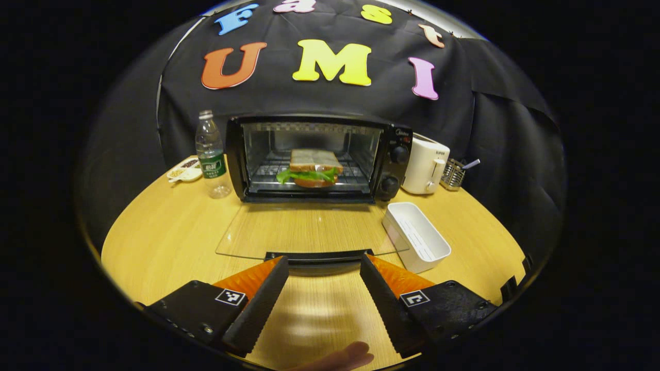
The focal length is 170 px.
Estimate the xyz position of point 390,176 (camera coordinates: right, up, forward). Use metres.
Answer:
(0.117, 0.026, 0.294)

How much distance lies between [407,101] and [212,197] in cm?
82.1

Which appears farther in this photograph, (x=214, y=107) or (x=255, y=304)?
(x=214, y=107)

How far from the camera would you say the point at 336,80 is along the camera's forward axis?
528 mm

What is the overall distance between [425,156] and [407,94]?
480 mm

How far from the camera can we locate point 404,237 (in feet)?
0.71

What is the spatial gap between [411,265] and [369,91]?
2.286ft

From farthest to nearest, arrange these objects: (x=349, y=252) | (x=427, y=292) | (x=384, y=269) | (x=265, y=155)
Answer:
(x=265, y=155)
(x=349, y=252)
(x=384, y=269)
(x=427, y=292)

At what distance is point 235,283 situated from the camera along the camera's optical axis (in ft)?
0.27

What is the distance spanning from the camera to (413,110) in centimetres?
59.8

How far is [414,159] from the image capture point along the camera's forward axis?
1.138 feet

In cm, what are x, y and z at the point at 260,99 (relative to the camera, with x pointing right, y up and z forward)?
(-27.0, 41.1, 52.9)

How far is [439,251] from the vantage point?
0.665ft

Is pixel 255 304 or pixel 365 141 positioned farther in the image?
pixel 365 141

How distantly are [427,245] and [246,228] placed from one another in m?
0.32

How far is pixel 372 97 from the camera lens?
575mm

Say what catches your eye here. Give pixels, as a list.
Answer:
- glass oven door (309, 229)
- wooden table (165, 232)

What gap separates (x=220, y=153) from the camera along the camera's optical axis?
0.29 meters
